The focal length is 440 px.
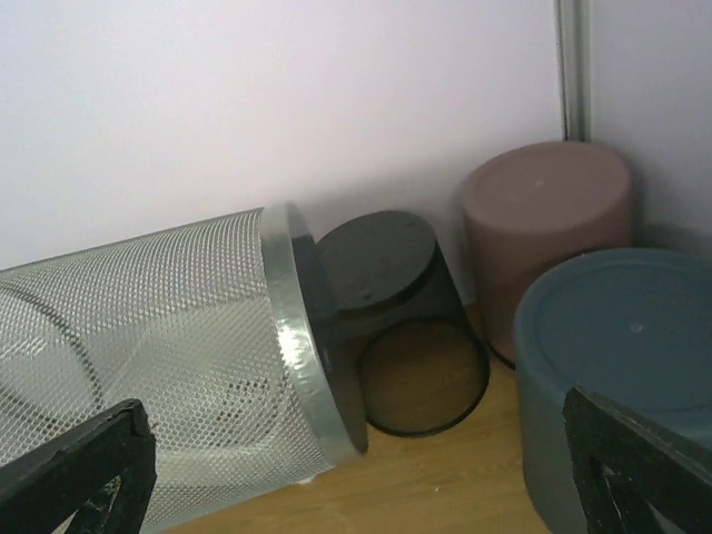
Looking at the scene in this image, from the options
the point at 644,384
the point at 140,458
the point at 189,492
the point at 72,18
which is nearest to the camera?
the point at 140,458

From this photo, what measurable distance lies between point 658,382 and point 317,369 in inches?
9.97

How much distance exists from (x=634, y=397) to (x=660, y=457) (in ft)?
0.965

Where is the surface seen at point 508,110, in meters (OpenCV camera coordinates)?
(0.214, -0.223, 0.611)

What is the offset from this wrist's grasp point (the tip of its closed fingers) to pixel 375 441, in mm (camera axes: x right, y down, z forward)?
(27, 231, 569)

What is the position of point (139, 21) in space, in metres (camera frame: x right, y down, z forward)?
(-0.259, -0.294, 0.512)

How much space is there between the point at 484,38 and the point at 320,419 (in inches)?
20.69

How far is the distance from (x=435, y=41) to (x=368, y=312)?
1.159ft

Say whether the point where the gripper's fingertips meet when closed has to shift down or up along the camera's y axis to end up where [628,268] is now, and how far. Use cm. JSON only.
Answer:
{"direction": "up", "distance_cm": 3.3}

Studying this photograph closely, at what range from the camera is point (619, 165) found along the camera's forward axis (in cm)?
49.1

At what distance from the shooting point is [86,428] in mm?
79

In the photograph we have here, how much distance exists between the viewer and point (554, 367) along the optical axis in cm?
34.3

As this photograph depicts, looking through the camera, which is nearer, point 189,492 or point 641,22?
point 189,492

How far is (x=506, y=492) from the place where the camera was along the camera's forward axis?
0.550m

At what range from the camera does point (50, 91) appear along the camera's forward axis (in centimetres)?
55.5

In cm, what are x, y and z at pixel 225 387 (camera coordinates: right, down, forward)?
(-6.8, 6.1, 22.3)

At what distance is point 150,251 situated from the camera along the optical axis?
0.801ft

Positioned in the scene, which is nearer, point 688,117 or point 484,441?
point 688,117

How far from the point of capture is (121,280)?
23.1 cm

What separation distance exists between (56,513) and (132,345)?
0.166 m

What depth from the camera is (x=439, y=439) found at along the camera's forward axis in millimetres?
630

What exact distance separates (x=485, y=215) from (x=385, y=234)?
5.28 inches

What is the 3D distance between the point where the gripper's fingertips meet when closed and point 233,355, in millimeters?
143

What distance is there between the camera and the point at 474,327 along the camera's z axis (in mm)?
760

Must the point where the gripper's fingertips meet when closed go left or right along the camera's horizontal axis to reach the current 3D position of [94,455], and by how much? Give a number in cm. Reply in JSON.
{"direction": "left", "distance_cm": 4.7}

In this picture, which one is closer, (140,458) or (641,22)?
(140,458)

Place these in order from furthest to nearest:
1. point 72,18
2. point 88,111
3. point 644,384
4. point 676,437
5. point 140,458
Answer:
point 88,111 → point 72,18 → point 644,384 → point 140,458 → point 676,437
